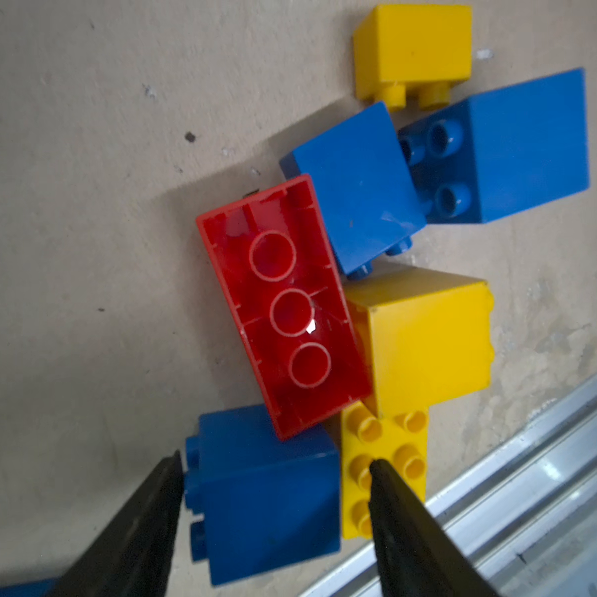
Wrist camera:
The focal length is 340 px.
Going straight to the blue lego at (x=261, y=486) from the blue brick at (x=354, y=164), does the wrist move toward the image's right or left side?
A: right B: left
B: left
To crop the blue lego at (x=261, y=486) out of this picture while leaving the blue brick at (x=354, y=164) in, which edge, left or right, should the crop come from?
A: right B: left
B: left
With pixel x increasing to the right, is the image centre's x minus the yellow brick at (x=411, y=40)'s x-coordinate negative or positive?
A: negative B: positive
A: negative
